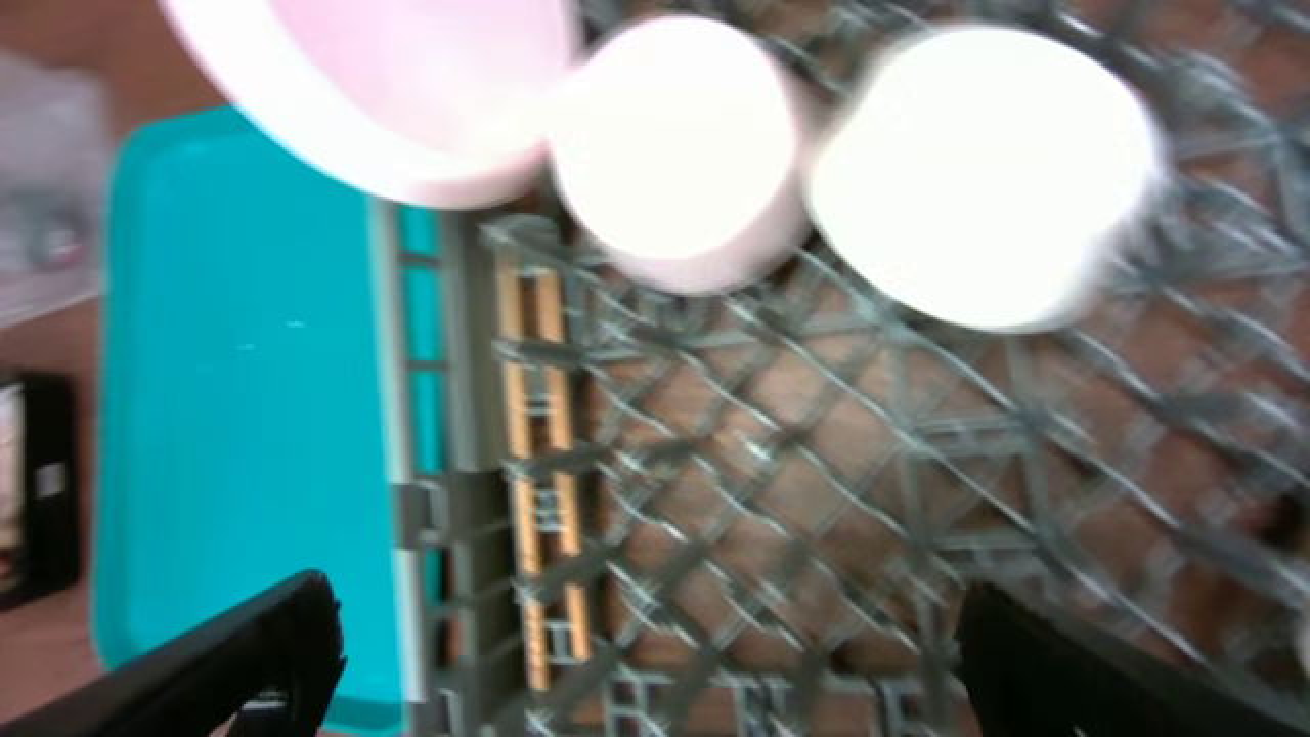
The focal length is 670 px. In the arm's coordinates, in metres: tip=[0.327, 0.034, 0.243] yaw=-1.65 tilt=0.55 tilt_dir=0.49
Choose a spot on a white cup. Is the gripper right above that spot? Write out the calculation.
White cup: at (985, 181)
Going straight down, the gripper lands at: (808, 451)
Error right in the image ≈ 0.066 m
Error up in the image ≈ 0.098 m
Image right, in the arm's axes = (cos(yaw), sin(yaw)) = (cos(-1.65), sin(-1.65)) = (-0.079, -0.997)
Image up, in the arm's axes = (-sin(yaw), cos(yaw)) = (0.997, -0.079)
Move = error right × image right + error up × image up = 0.066 × (-0.079, -0.997) + 0.098 × (0.997, -0.079) = (0.092, -0.074) m
New position = tip + move = (0.327, 0.034) + (0.092, -0.074) = (0.419, -0.040) m
Length of the move = √(0.092² + (-0.074)²) = 0.118 m
Lined up (within 0.02 m)? 0.118 ≥ 0.02, so no
